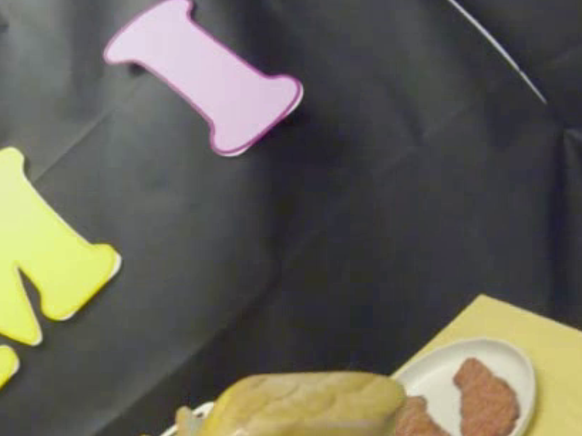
**distance from camera to pixel column 29, row 340?**
0.580 meters

**Work out how far pixel column 108, row 256 is from the camera's viewpoint.**
0.612 meters

**Please report the distance between the lens and pixel column 346, row 235.**
0.668 meters

**Work out how far pixel column 185, row 12 is from the camera's viewpoint.**
0.649 meters

**In three-dimensional space, how far apart are pixel column 185, row 12 and pixel column 108, row 256?**
0.451 meters

**How far does pixel column 135, row 428 lie from the point of view of this shot?**
0.589 meters

**Work out how far pixel column 346, row 235 is from pixel column 29, row 340.**
0.508 meters

